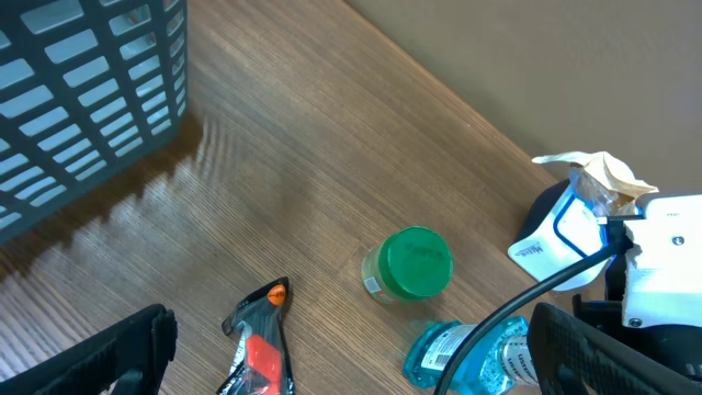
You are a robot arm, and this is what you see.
Operator: With image rows numbered from the top starting at zero, is the row number of the green-lidded jar smaller than that of the bottle at (496, 368)? Answer in JSON.
Robot: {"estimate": "yes"}
Operator: Tearing strips off a print of this image starting at its top, which of the bottle at (496, 368) or the green-lidded jar is torn away first? Answer in JSON.
Robot: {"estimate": "the green-lidded jar"}
Operator: Camera's-eye view: which sideways move, left or right, would risk hitting the bottle at (496, 368)? Answer in JSON.
Robot: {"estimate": "right"}
Operator: If the robot's leftward approach in the camera view was meant to end in line with the green-lidded jar, which error did it make, stopped short or overshot? Answer in JSON.
Robot: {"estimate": "overshot"}
Operator: Mirror this picture across its horizontal midline: is the bottle at (496, 368) now right or left of centre? Answer in JSON.
Robot: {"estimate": "right"}
